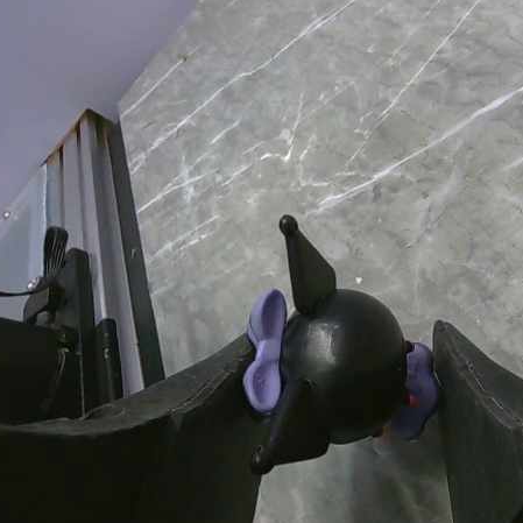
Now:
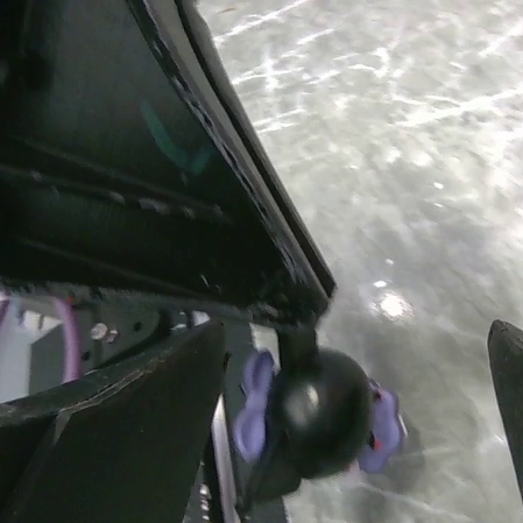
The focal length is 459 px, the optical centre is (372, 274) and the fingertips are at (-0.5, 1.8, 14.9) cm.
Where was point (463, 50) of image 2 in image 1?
[365, 113]
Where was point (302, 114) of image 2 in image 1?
[217, 221]
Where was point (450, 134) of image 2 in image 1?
[363, 214]
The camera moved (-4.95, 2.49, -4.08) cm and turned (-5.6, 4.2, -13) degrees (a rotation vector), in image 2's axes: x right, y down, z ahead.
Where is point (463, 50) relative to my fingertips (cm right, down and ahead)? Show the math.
Match in image 1: (365, 113)
Lens distortion: small
With the camera's turn undone = (365, 113) rotated by (5.6, -4.2, 13) degrees = (374, 60)
Shift in x = 374 − 463 = -89 px
Pixels from centre = 374 − 372 = 2 px
Depth = (focal length × move right − pixels from centre × move ahead) ÷ shift = (459 × (-4.95) − 2 × (-4.08)) ÷ (-89) = (-2272.05 − (-8.16)) ÷ (-89) = -2263.89 ÷ (-89) = 25.4 cm
Right of the camera = (x − centre x) × depth ÷ focal length = (463 − 372) × 25.4 ÷ 459 = 5.0 cm
Down from the camera = (y − centre y) × depth ÷ focal length = (50 − 274) × 25.4 ÷ 459 = -12.4 cm
Offset = (right, down, depth) − fingertips = (5.0, -12.4, 25.4) − (-0.5, 1.8, 14.9) = (5.5, -14.2, 10.5) cm
Between the fingers? no
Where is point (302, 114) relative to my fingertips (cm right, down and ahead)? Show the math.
Match in image 1: (217, 221)
Lens distortion: small
With the camera's turn undone = (217, 221) rotated by (5.6, -4.2, 13) degrees = (197, 134)
Shift in x = 197 − 302 = -105 px
Pixels from centre = 197 − 372 = -175 px
Depth = (focal length × move right − pixels from centre × move ahead) ÷ shift = (459 × (-4.95) − (-175) × (-4.08)) ÷ (-105) = (-2272.05 − 714) ÷ (-105) = -2986.05 ÷ (-105) = 28.4 cm
Right of the camera = (x − centre x) × depth ÷ focal length = (302 − 372) × 28.4 ÷ 459 = -4.3 cm
Down from the camera = (y − centre y) × depth ÷ focal length = (114 − 274) × 28.4 ÷ 459 = -9.9 cm
Offset = (right, down, depth) − fingertips = (-4.3, -9.9, 28.4) − (-0.5, 1.8, 14.9) = (-3.8, -11.7, 13.5) cm
Between the fingers? no
